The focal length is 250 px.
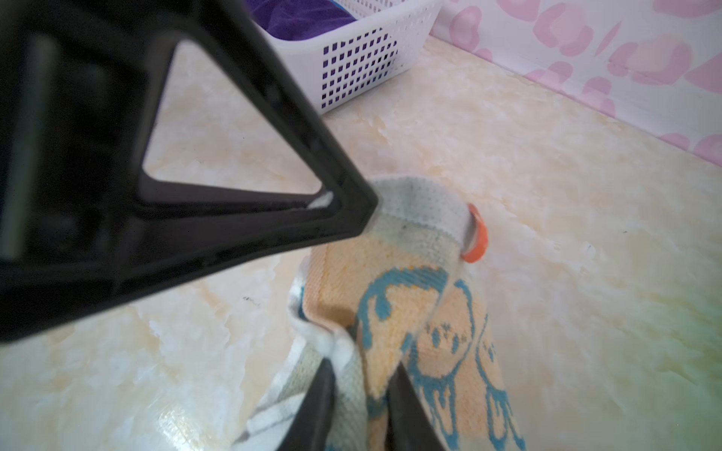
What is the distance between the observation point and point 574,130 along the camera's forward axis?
0.329 meters

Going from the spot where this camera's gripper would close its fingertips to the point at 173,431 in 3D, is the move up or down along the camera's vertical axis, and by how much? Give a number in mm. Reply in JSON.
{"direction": "down", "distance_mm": 86}

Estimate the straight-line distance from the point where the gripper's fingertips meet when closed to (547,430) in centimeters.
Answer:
18.4

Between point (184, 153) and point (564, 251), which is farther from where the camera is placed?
point (184, 153)

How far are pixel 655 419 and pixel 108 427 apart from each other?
39.8 cm

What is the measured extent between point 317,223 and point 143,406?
0.733 ft

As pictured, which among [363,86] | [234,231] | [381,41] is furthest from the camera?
[363,86]

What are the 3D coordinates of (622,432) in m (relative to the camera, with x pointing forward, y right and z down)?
(0.181, 0.190, 0.139)

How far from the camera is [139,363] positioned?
0.198 metres

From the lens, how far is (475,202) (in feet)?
0.898

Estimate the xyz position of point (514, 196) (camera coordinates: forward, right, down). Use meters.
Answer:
(0.278, 0.171, -0.030)

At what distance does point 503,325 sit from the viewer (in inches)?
8.46

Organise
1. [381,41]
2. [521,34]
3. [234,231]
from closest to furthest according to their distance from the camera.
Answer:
[234,231] < [381,41] < [521,34]

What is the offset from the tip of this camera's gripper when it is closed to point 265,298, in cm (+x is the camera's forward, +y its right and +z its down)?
(12.9, -8.2, 1.0)

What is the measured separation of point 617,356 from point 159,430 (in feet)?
1.165

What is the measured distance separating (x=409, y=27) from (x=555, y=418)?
0.377 m

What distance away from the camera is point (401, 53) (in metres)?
0.332

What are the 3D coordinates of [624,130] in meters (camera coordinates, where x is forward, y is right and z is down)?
(0.330, 0.346, -0.117)

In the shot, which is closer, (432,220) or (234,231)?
(234,231)

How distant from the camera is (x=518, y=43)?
39.4 centimetres

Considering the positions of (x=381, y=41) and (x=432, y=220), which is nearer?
(x=432, y=220)

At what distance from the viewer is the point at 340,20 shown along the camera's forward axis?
0.373 meters

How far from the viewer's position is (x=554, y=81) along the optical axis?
39.2 centimetres

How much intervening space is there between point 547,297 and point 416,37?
0.318 m

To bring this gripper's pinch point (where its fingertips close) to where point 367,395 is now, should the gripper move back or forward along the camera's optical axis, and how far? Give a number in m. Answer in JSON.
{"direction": "back", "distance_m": 0.021}

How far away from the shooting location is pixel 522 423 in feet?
0.598

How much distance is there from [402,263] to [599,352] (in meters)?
0.234
